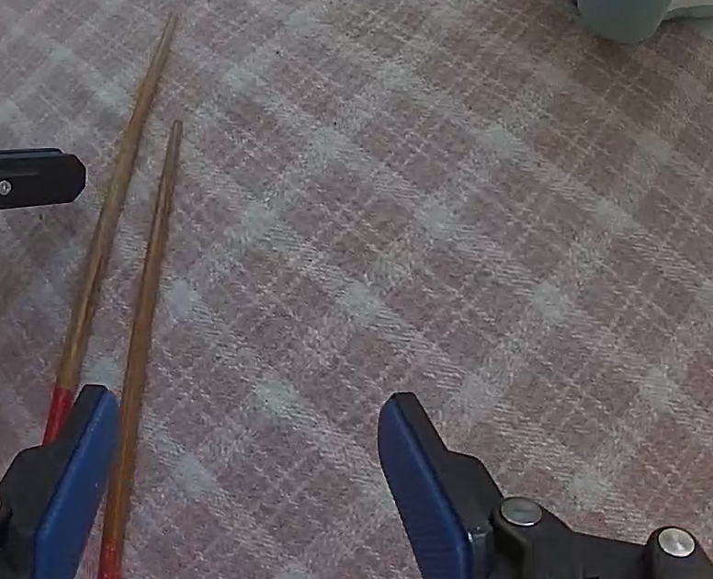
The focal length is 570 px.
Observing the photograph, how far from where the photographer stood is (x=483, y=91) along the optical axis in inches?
8.00

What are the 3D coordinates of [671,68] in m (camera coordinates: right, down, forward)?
(0.136, -0.086, 0.197)

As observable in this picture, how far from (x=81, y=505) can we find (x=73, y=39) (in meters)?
0.242

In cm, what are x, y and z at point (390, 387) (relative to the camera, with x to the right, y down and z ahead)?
(1.1, 3.1, 17.6)

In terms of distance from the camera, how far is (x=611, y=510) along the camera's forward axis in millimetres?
157

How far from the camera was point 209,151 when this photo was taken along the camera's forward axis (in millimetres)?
208

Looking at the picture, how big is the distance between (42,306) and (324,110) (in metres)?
0.134

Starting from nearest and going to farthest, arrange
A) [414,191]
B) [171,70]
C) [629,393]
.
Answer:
[629,393] → [414,191] → [171,70]

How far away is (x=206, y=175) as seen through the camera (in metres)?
0.205

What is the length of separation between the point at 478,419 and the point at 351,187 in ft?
0.294

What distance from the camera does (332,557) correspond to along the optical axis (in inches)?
6.40

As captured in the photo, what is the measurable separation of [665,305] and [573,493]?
0.068m

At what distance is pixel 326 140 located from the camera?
0.204 m

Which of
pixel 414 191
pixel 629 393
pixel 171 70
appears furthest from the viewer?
pixel 171 70

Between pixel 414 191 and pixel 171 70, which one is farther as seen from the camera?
pixel 171 70

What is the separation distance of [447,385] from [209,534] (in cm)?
8.9

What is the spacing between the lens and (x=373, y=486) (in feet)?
0.551

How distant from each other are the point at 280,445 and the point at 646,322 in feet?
0.417

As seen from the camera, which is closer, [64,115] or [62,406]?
[62,406]

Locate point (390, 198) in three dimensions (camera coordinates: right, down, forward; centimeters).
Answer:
(1.2, -3.1, 19.4)

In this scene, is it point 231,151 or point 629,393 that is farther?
point 231,151

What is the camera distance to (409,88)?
0.678 ft

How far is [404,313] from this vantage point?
0.183 m
